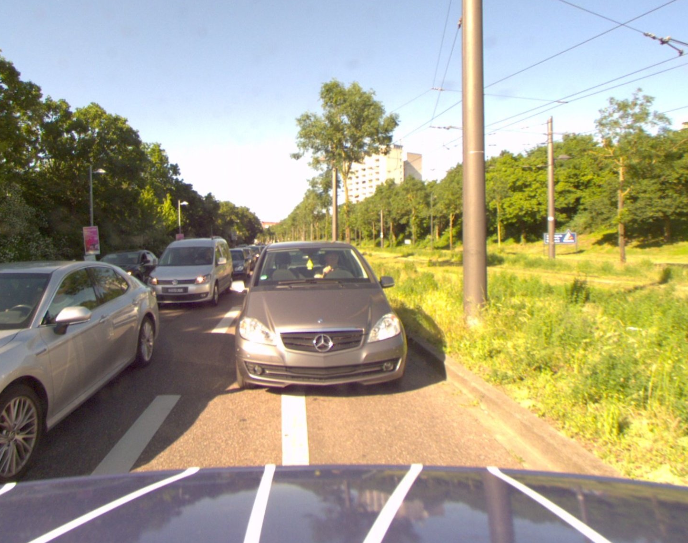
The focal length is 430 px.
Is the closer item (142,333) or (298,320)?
(298,320)

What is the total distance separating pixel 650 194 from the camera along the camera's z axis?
3610 centimetres

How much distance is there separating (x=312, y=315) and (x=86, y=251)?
23.2 meters

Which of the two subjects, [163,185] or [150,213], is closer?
[150,213]

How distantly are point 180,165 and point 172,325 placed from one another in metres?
51.9

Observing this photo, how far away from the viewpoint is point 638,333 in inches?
255

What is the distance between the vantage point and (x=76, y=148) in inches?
932

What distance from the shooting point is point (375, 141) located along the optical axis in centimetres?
1723

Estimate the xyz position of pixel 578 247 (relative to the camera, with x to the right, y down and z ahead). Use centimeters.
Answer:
(2154, -239, 4573)

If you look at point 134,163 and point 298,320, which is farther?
point 134,163

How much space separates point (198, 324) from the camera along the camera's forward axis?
29.7ft

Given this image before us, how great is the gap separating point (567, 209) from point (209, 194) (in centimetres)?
4761

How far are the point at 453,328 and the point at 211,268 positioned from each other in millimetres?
6670

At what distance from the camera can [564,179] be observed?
50.9m

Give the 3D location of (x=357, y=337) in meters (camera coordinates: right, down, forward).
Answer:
(0.08, 0.64, 4.34)

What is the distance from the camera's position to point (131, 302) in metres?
5.22

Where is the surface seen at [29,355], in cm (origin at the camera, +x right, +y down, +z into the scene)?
(-240, 65, 296)

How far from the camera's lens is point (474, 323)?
6625mm

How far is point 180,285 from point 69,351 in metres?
6.79

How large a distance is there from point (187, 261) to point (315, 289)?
8.41 metres

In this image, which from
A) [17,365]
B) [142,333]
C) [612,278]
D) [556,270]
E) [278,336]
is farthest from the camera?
[556,270]

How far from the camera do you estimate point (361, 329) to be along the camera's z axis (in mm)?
4425

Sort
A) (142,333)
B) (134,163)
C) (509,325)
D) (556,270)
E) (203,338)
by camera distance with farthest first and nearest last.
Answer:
(134,163), (556,270), (203,338), (509,325), (142,333)
